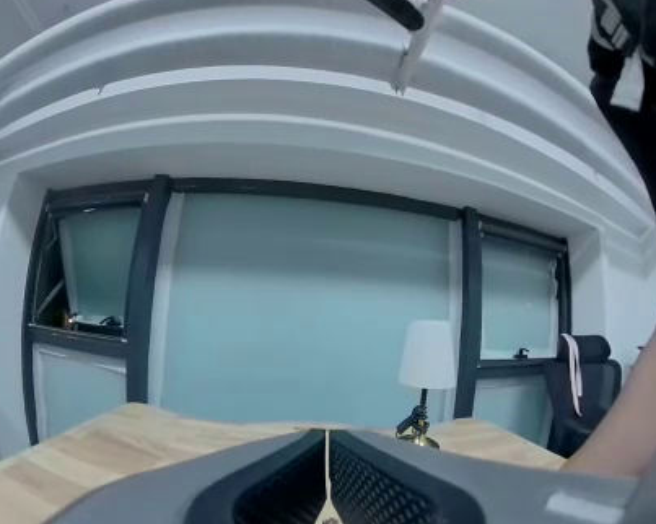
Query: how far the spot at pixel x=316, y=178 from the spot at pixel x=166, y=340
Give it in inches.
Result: 43.8 inches
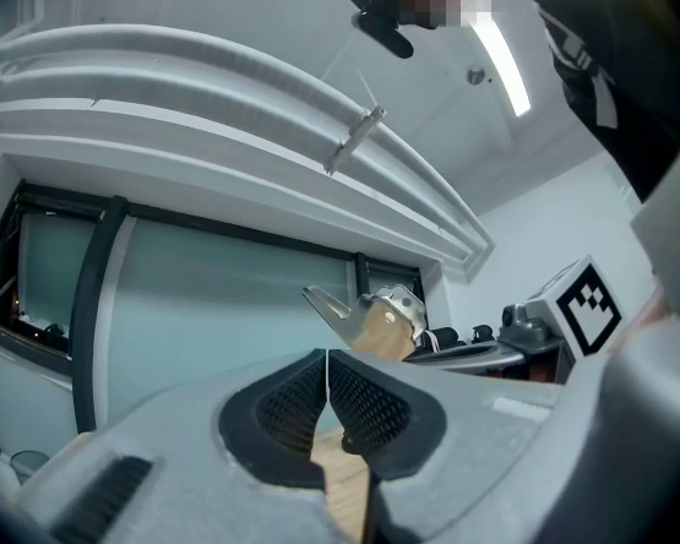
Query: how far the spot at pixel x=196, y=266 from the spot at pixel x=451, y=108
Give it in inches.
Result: 113.8 inches
